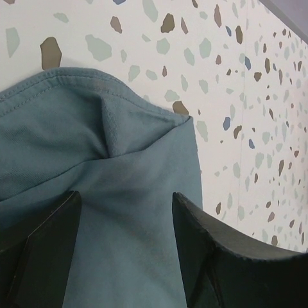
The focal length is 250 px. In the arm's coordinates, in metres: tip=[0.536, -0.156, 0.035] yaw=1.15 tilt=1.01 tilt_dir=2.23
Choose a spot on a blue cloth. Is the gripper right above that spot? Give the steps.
Blue cloth: pixel (96, 166)
Where the gripper would land: (112, 194)
Offset right in the picture ≈ -0.010 m
Offset up in the picture ≈ 0.017 m
Picture right, in the arm's axes = (cos(yaw), sin(yaw)) = (cos(1.15), sin(1.15)) = (0.408, 0.913)
Picture up, in the arm's axes = (-sin(yaw), cos(yaw)) = (-0.913, 0.408)
Move = offset right × picture right + offset up × picture up = -0.010 × (0.408, 0.913) + 0.017 × (-0.913, 0.408) = (-0.020, -0.002) m
Target = tip + move = (0.536, -0.156) + (-0.020, -0.002) = (0.516, -0.158) m
Distance to move = √((-0.020)² + (-0.002)²) = 0.02010 m
Lined up (within 0.02 m)? 0.02010 ≥ 0.02, so no
